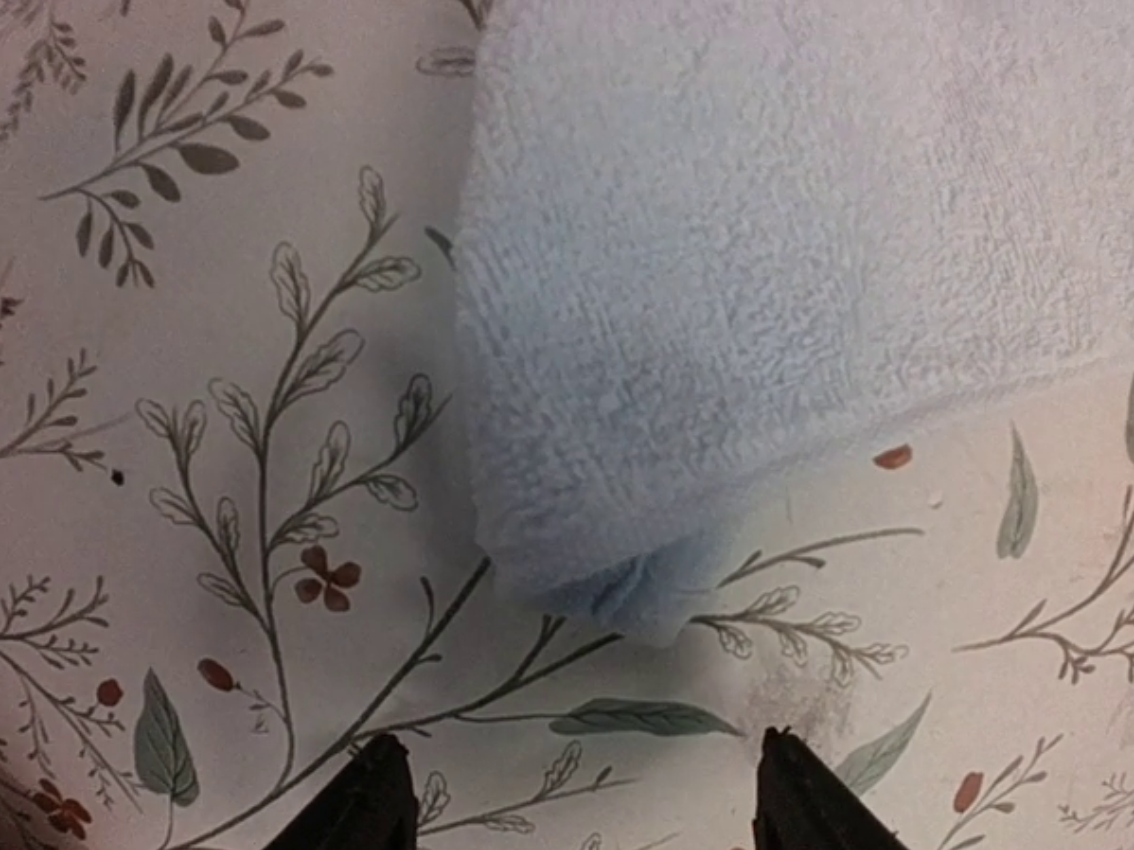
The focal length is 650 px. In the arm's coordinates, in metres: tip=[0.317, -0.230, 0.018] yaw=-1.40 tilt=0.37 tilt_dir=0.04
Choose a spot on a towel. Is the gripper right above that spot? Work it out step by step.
Towel: at (775, 233)
Going straight down, the gripper lands at: (581, 725)
Gap right in the image ≈ 0.033 m
Gap up in the image ≈ 0.086 m
Image right, in the arm's axes = (cos(yaw), sin(yaw)) = (cos(-1.40), sin(-1.40)) = (0.170, -0.985)
Image up, in the arm's axes = (-sin(yaw), cos(yaw)) = (0.985, 0.170)
Move = gap right × image right + gap up × image up = 0.033 × (0.170, -0.985) + 0.086 × (0.985, 0.170) = (0.090, -0.018) m
Goal = tip + move = (0.317, -0.230) + (0.090, -0.018) = (0.407, -0.248) m
Distance to move = √(0.090² + (-0.018)²) = 0.092 m
Lined up (within 0.02 m)? 0.092 ≥ 0.02, so no
